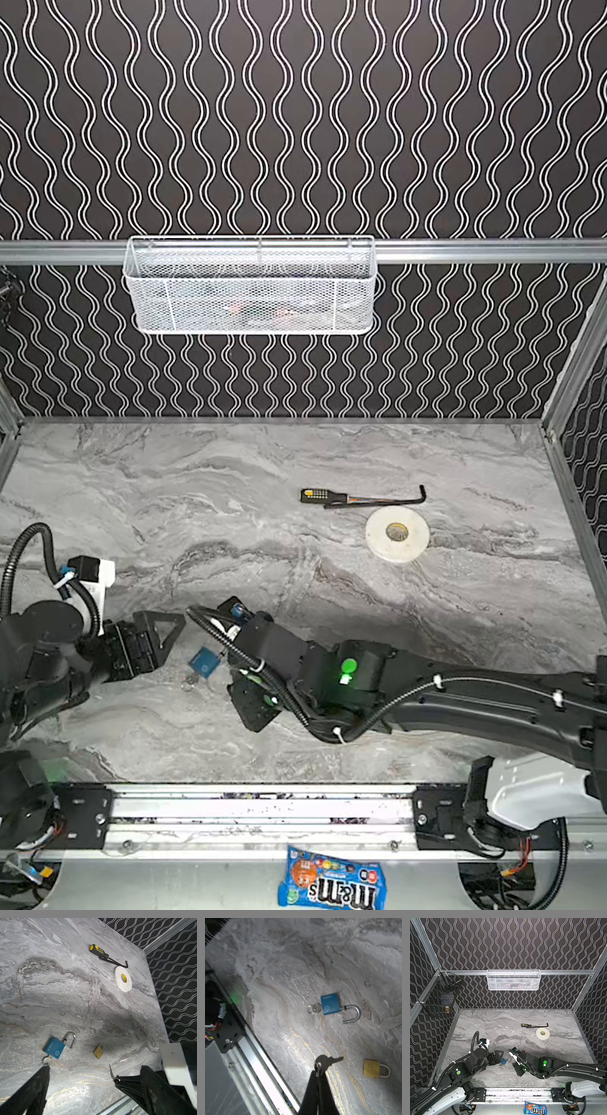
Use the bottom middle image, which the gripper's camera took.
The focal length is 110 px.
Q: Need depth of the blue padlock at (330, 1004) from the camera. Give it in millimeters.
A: Approximately 218 millimeters.
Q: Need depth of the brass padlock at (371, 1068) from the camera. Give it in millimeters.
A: Approximately 184 millimeters.
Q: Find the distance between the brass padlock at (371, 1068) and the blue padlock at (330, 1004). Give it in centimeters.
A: About 12.6 centimeters apart.
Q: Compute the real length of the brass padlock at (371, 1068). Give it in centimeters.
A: About 4.7 centimeters, I think.
